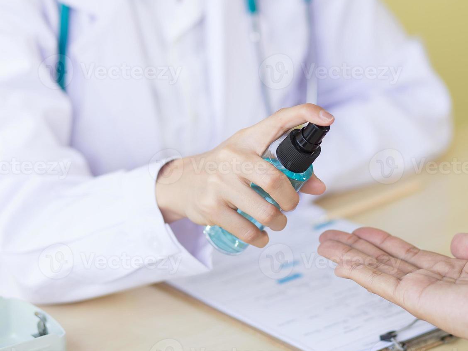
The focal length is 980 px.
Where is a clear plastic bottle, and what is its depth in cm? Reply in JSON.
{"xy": [289, 164], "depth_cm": 73.5}
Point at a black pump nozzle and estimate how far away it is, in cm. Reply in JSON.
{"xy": [302, 147], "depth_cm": 72.5}
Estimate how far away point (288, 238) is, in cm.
94.3
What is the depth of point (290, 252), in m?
0.91
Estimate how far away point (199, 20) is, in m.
1.00
